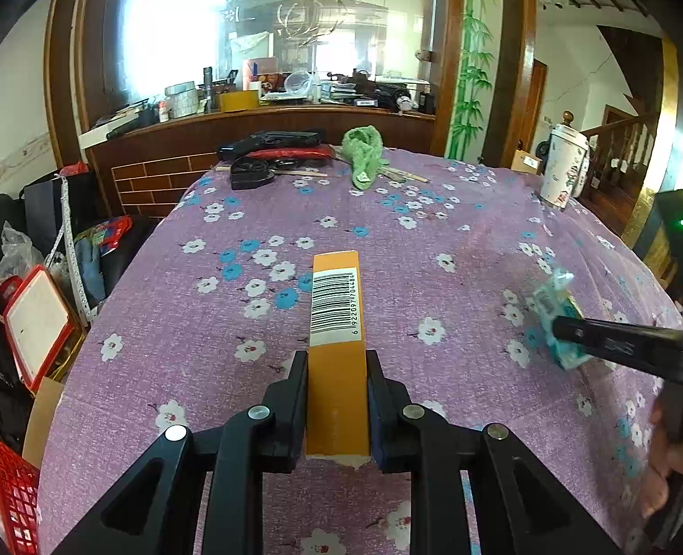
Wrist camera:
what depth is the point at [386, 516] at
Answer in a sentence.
In camera coordinates, the point at [386, 516] has a depth of 4.0 inches.

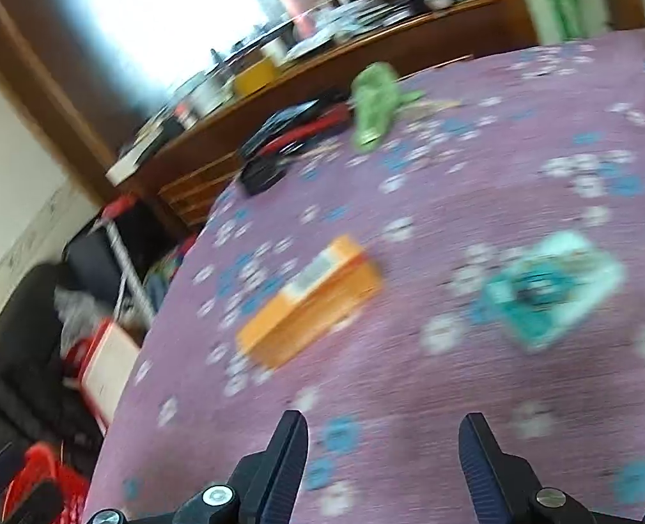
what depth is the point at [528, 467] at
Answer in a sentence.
In camera coordinates, the point at [528, 467] has a depth of 2.9 inches.

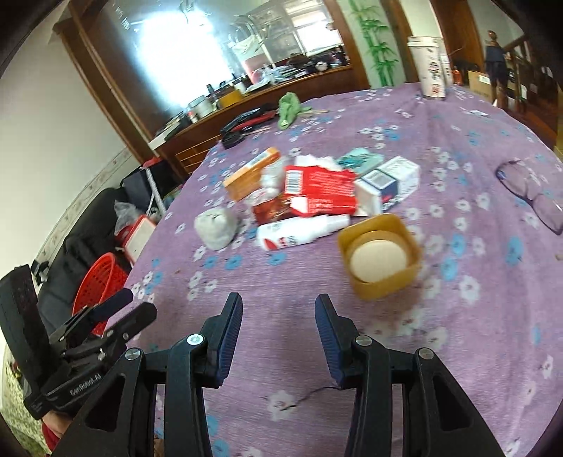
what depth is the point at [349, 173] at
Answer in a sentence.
In camera coordinates, the point at [349, 173] has a depth of 9.2 inches.

